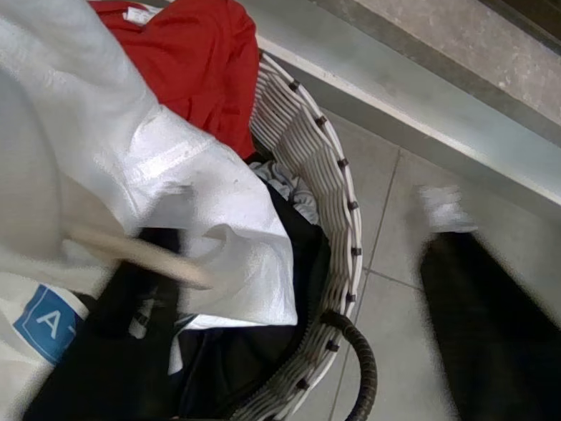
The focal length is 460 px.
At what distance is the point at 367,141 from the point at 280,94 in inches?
17.64

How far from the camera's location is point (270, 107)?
0.44 metres

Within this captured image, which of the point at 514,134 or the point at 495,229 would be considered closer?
the point at 514,134

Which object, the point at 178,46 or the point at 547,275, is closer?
the point at 178,46

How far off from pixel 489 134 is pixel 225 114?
56.0 cm

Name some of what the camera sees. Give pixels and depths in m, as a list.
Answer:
- basket (318, 171): 0.439 m

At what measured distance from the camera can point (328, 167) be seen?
422mm

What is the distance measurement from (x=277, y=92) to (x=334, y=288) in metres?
0.18

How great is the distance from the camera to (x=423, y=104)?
731mm

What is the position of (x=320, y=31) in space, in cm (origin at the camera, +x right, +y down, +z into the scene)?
(5.3, -24.1, 62.8)

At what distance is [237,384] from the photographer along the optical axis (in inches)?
14.43

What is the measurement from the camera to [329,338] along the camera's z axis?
0.39 metres

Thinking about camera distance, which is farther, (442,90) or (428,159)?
(428,159)

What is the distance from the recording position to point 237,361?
0.37 metres

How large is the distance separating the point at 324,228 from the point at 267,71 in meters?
0.15

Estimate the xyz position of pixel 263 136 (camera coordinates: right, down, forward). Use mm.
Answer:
(-18, -78, 488)

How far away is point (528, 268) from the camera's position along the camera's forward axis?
0.97 meters

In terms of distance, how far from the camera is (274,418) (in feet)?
1.18
